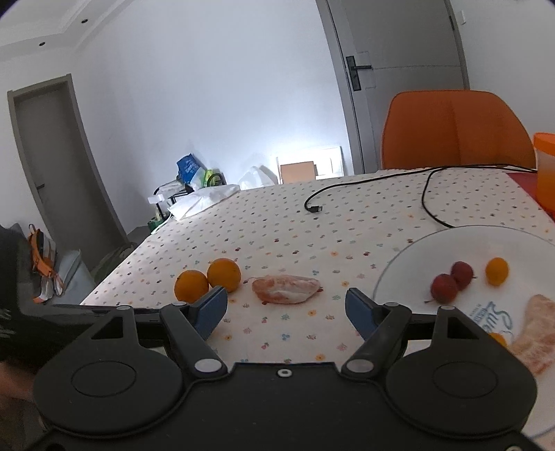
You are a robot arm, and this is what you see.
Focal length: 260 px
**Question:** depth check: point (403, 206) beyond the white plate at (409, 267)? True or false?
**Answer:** true

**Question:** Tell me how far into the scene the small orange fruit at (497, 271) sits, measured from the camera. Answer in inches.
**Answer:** approximately 6.6 inches

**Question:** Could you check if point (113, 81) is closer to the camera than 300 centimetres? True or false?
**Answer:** true

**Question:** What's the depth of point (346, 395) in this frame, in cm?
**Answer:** approximately 4.7 centimetres

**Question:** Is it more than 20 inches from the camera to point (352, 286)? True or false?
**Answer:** false

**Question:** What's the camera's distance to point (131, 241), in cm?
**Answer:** approximately 240.8 centimetres

